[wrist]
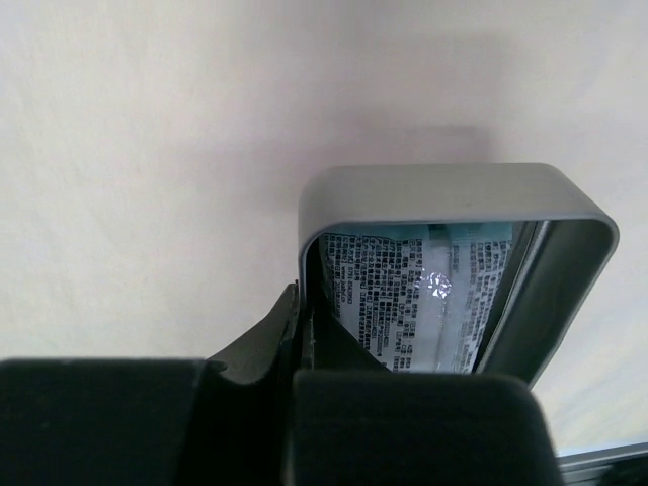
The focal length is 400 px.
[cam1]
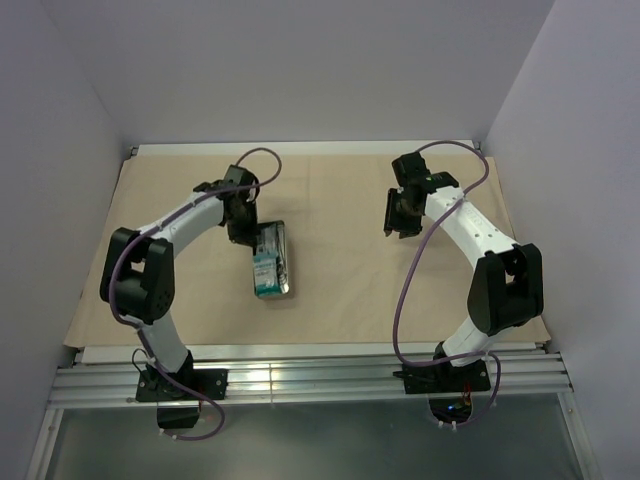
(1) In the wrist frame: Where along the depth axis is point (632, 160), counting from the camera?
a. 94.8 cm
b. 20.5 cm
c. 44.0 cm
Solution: b
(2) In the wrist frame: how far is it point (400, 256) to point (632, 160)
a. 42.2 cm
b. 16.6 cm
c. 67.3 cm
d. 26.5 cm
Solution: b
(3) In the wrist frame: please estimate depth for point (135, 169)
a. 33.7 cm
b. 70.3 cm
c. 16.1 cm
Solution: c
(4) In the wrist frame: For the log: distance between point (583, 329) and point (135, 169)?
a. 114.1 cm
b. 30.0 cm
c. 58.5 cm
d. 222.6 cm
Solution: b
